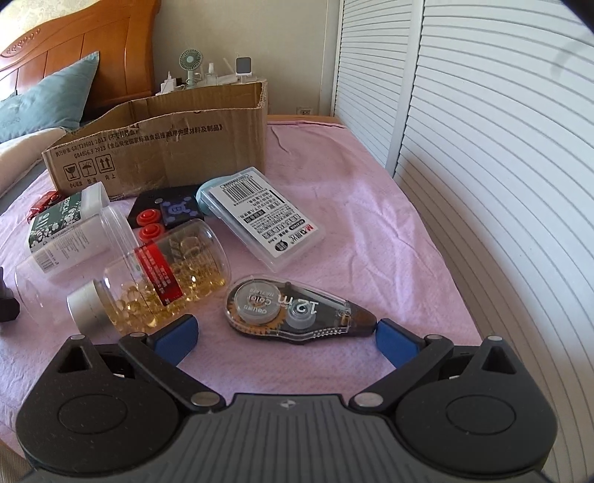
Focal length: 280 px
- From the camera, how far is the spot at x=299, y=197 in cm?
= 25.6
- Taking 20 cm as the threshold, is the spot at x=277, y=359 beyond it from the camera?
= Nope.
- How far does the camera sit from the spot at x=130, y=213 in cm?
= 22.3
